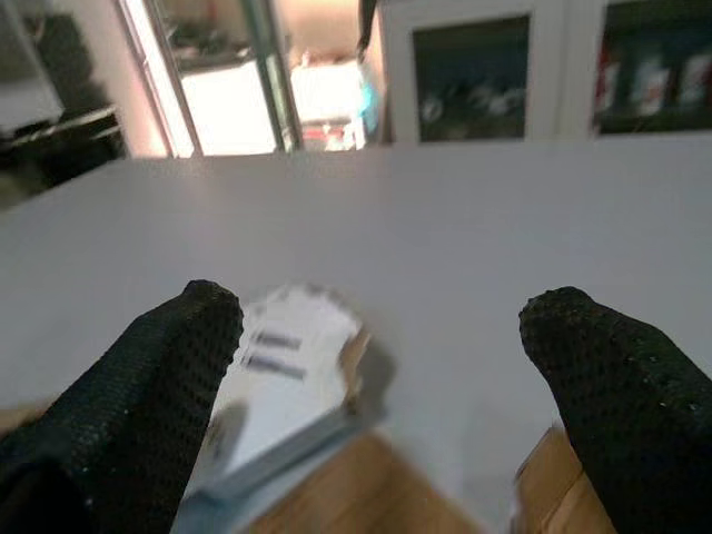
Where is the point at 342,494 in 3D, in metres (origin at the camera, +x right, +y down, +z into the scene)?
(-0.003, 0.079, 0.151)

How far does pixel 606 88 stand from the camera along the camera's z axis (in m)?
0.858

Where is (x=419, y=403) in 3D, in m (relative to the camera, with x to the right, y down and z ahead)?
(0.029, 0.060, 0.189)

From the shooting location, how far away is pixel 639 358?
0.068 metres

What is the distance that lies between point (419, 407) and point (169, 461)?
13.4 cm

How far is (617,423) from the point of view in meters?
0.071

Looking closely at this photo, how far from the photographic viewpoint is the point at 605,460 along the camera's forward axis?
7.5 cm

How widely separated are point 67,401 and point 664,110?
106.7 centimetres

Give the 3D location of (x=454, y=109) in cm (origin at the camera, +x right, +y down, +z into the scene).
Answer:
(22.4, -32.9, 95.7)

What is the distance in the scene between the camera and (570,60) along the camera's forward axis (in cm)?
83.9

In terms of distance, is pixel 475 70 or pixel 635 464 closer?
pixel 635 464

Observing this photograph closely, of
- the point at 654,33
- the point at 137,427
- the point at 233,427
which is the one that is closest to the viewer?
the point at 137,427

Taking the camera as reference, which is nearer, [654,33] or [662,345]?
[662,345]

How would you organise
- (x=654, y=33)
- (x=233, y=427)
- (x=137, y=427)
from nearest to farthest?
(x=137, y=427) < (x=233, y=427) < (x=654, y=33)

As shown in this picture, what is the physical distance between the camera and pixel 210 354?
88mm

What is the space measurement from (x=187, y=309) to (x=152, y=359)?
0.058 ft

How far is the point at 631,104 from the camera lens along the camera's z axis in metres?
0.859

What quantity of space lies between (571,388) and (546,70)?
928 mm

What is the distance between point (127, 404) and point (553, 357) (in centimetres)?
8.0

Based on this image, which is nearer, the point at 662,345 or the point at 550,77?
the point at 662,345

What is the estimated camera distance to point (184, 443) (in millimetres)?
75

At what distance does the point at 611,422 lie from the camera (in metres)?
0.073
